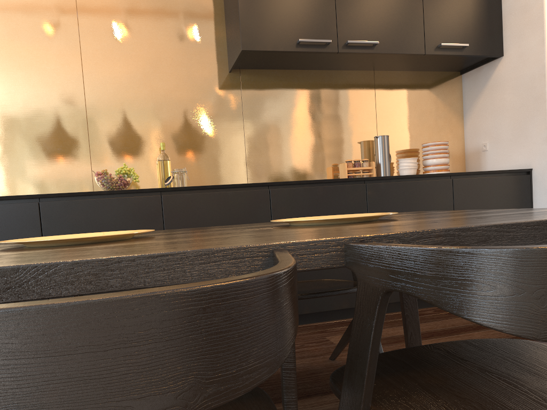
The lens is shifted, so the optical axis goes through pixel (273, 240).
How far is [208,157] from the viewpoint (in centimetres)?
340

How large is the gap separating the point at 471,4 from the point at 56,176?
10.3 ft

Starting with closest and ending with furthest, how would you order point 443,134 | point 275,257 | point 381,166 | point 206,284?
point 206,284 → point 275,257 → point 381,166 → point 443,134

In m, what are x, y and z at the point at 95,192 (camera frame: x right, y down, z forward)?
(-0.96, -0.26, 2.55)

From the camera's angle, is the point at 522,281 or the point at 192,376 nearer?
the point at 192,376

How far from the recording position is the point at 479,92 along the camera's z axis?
12.2 ft

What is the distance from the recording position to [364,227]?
945 mm

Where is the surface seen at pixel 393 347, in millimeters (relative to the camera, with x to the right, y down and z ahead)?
(599, 534, 2359)

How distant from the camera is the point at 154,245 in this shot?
0.83m

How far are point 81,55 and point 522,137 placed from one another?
309 centimetres

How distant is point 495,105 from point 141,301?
3.82 metres

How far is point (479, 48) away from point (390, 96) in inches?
27.6

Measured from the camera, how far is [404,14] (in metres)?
3.23

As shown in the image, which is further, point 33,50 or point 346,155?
point 346,155

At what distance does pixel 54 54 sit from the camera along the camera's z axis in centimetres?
311

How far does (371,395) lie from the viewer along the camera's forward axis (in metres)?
0.72

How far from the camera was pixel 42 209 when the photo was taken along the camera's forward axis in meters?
2.49

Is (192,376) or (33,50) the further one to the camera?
(33,50)

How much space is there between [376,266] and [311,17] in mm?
2823

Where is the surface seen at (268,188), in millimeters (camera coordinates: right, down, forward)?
(-30, -314, 2836)

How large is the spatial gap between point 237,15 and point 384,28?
39.5 inches

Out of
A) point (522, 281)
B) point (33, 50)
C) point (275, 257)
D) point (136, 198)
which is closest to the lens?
point (522, 281)

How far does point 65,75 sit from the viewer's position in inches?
123
